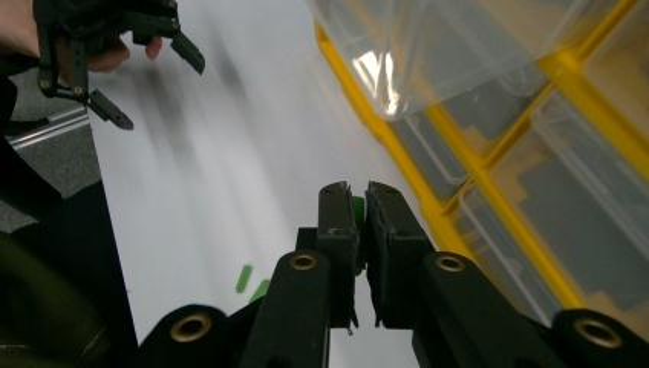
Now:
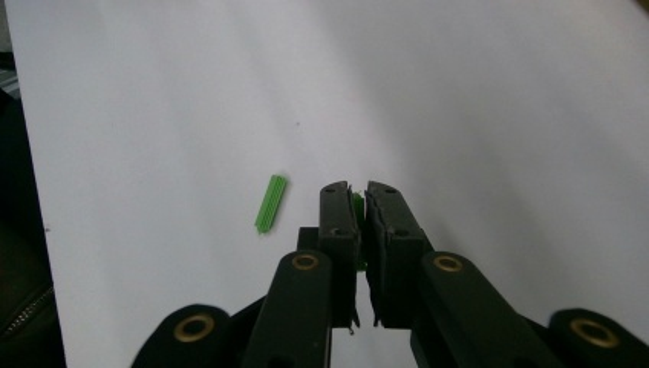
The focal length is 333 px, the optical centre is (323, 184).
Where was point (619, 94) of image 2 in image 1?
hidden
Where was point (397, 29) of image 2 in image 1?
[308, 190]
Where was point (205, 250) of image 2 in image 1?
[215, 300]
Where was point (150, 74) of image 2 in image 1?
[185, 209]
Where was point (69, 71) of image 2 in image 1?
[141, 205]
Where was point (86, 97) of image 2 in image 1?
[151, 220]
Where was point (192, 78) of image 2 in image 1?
[207, 212]
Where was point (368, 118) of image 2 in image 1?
[292, 235]
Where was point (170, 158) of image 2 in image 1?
[197, 254]
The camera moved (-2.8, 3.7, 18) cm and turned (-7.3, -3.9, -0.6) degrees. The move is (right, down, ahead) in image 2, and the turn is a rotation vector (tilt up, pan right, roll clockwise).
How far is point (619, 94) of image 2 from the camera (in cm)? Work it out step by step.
Match in image 1: hidden, so can't triangulate
Depth by eye ≈ 14.0 cm
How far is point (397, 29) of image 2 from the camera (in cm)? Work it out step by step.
Match in image 1: (308, 190)
Lens distortion: small
Corrected for the turn = (308, 190) rotated by (7.3, 3.9, 0.6) degrees = (331, 147)
Parallax in y = 147 - 29 = 118 px
Pixels from centre = 147 - 184 = -37 px
Depth = (focal length * move down - pixels from centre * move ahead) / parallax = (333 * 3.7 - (-37) * 18) / 118 = (1232.1 - (-666)) / 118 = 1898.1 / 118 = 16.1 cm
